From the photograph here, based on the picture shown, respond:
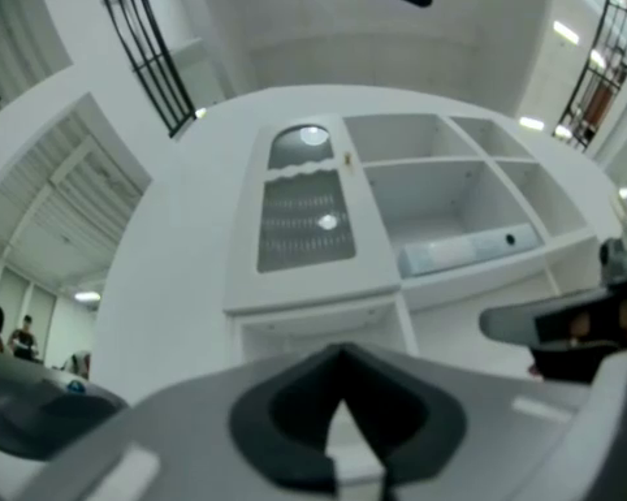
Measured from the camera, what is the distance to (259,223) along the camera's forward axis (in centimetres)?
40.2

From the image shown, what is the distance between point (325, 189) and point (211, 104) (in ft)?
16.45

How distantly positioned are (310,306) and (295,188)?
0.888 ft

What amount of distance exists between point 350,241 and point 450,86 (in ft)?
19.49

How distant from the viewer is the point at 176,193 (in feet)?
3.33

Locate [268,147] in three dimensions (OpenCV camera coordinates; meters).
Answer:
(-0.142, -0.311, 0.555)

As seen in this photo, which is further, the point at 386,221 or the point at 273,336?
the point at 386,221

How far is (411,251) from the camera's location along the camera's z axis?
12.37 inches

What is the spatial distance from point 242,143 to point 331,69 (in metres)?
4.00

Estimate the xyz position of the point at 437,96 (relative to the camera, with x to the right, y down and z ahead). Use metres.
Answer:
(1.041, -1.355, 1.228)

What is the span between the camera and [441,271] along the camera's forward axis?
11.53 inches

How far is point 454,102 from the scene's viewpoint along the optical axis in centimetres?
115.7

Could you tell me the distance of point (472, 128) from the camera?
58.2 cm

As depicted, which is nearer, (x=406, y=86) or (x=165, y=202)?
(x=165, y=202)

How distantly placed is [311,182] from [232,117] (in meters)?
1.62

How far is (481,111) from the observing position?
105.6cm

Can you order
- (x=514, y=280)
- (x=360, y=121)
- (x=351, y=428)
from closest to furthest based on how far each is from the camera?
(x=351, y=428) < (x=514, y=280) < (x=360, y=121)

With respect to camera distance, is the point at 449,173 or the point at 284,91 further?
the point at 284,91

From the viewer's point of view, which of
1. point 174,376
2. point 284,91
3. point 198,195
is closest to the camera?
point 174,376

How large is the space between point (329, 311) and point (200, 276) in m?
0.58

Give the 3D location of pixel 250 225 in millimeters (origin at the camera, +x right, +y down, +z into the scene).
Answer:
(-131, -51, 401)

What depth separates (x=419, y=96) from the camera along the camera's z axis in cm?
123.5

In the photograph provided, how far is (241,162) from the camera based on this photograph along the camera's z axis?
1.02m
